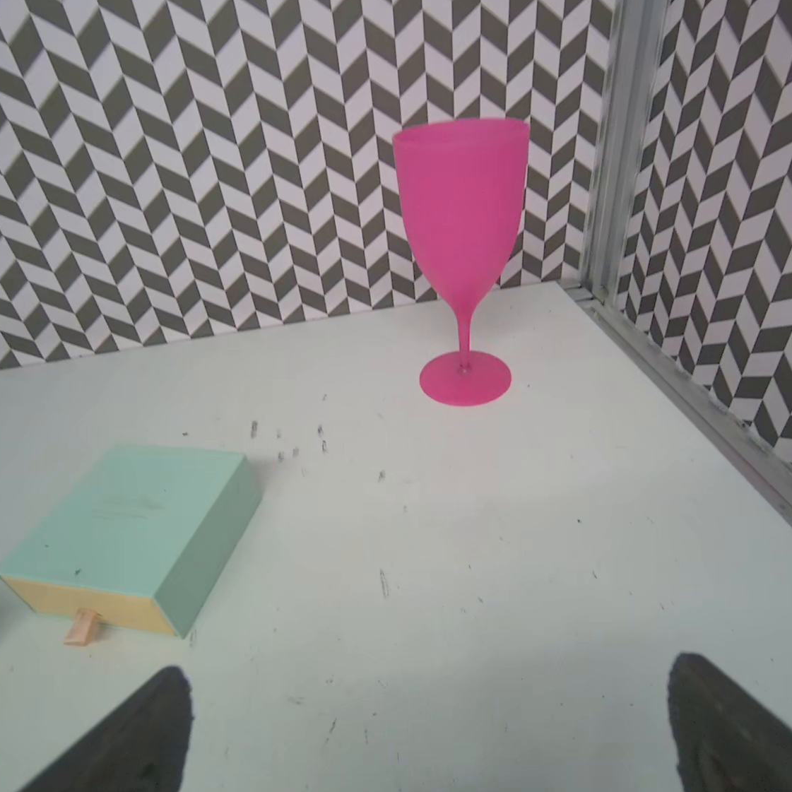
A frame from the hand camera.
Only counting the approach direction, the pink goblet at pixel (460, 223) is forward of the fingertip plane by 25.1 centimetres.
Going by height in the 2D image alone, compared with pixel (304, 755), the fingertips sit higher.
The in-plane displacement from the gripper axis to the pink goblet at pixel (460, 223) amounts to 4.5 centimetres to the right and 5.2 centimetres up.
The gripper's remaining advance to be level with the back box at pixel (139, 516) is 15.1 centimetres.
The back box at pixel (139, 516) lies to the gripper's left.
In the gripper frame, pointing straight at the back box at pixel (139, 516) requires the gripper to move down.
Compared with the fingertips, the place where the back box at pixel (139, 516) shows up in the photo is higher.
